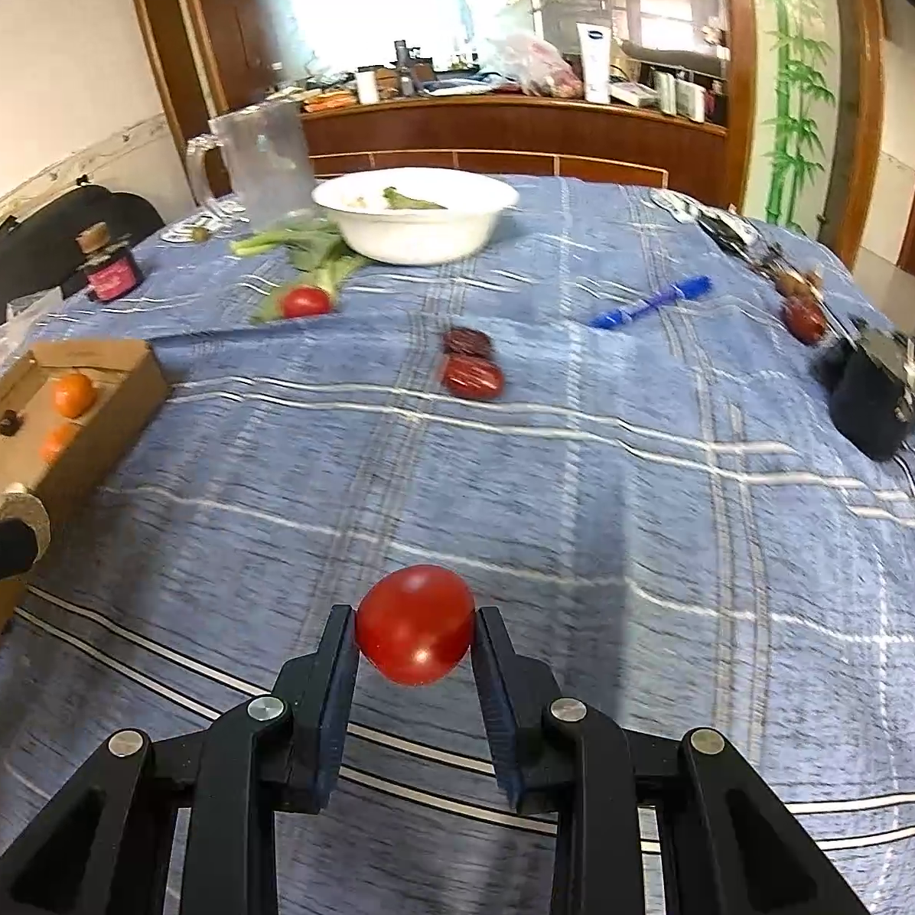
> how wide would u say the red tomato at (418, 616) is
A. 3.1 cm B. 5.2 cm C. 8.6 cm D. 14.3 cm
A.
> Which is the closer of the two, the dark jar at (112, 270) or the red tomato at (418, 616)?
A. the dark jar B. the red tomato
B.
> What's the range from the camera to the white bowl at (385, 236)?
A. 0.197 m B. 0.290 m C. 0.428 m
B.
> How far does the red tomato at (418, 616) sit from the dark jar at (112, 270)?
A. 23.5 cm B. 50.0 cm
B.
